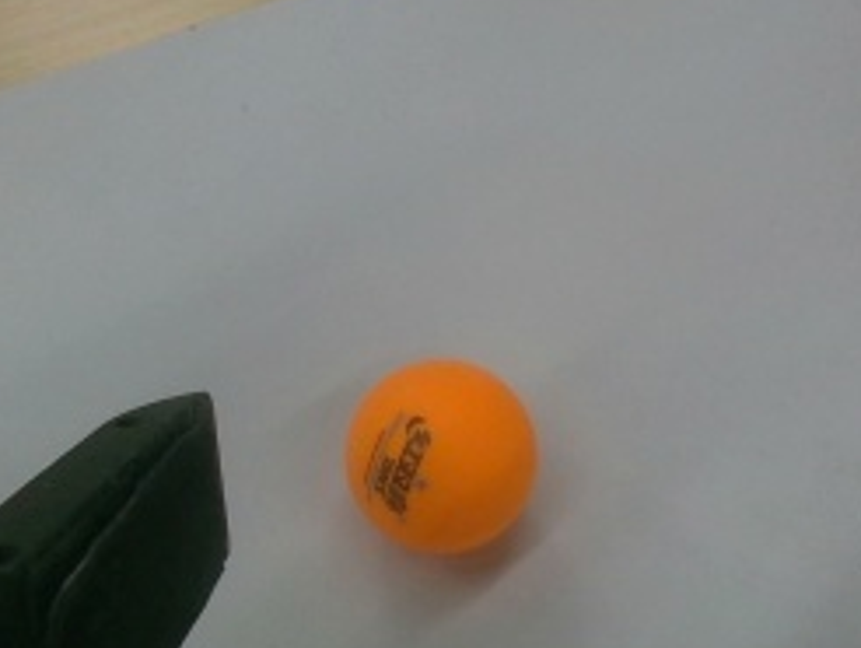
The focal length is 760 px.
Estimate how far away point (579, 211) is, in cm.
23.0
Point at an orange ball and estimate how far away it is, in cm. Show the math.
Location: (442, 460)
Edge pixels: (442, 359), (442, 555)
Size in the image = 555 - 359 = 196 px
Physical size ≈ 3.9 cm
Depth = focal length · physical size / size in the image = 760 · 3.9 / 196 = 15.1 cm
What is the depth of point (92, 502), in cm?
6.9
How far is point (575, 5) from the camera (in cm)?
28.9
